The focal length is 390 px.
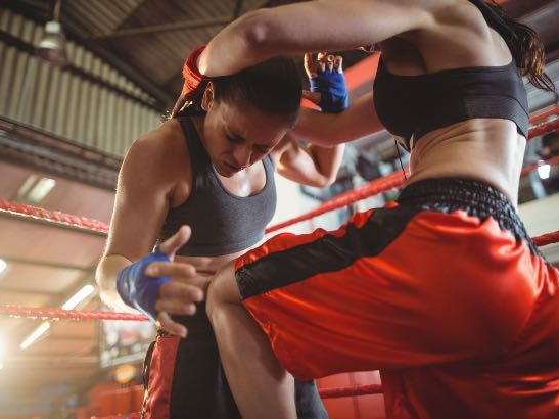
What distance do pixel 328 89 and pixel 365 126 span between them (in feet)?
0.64

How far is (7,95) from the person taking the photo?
15.9 ft

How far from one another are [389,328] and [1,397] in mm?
9086

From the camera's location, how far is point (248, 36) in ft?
2.44

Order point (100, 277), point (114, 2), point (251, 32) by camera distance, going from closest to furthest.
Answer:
point (251, 32) → point (100, 277) → point (114, 2)

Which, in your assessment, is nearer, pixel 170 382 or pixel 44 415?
pixel 170 382

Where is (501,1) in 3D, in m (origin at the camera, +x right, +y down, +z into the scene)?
(1.64, -1.53, 2.83)

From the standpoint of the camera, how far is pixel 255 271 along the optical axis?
2.37ft

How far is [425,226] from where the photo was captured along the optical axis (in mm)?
614

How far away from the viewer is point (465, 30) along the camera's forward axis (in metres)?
0.78

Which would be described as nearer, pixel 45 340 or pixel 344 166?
pixel 344 166

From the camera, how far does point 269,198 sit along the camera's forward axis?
4.31 feet

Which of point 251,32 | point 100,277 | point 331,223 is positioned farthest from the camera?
point 331,223

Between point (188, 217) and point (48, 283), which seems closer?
point (188, 217)

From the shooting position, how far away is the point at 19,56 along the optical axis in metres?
5.18

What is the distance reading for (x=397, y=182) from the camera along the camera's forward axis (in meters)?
1.49

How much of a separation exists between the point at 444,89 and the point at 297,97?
1.51 feet

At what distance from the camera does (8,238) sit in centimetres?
540

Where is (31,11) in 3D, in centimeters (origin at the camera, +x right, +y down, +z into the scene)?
(-342, -272, 539)

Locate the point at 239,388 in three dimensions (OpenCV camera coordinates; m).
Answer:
(-0.08, 0.35, 0.77)

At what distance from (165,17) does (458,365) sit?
5.85 meters

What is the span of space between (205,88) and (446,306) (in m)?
0.96

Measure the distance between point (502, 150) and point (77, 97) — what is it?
605 centimetres
